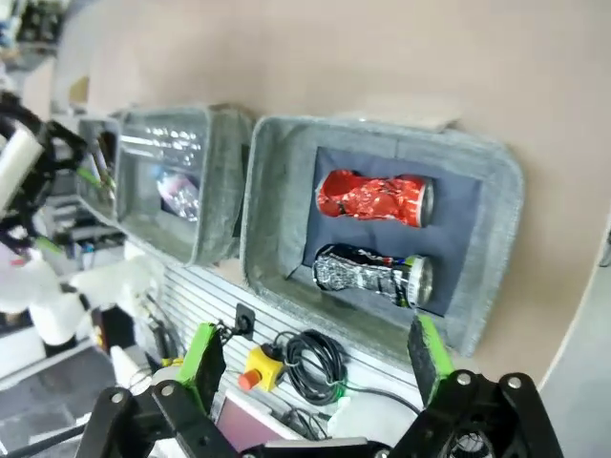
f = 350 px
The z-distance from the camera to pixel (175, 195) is 21.7 inches.
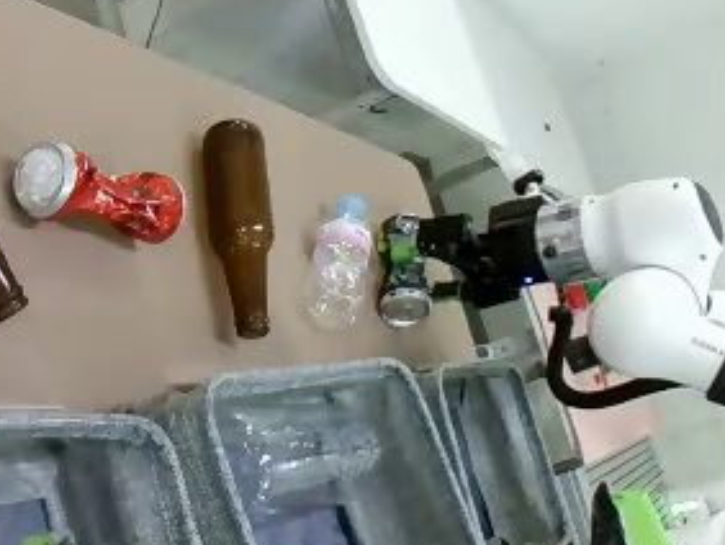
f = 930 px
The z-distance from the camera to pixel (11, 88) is 24.0 inches.
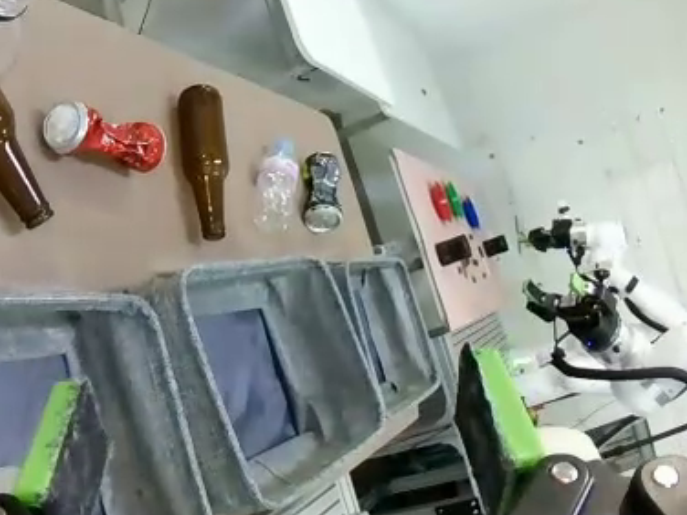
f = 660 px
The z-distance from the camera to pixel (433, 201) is 90.3 inches.
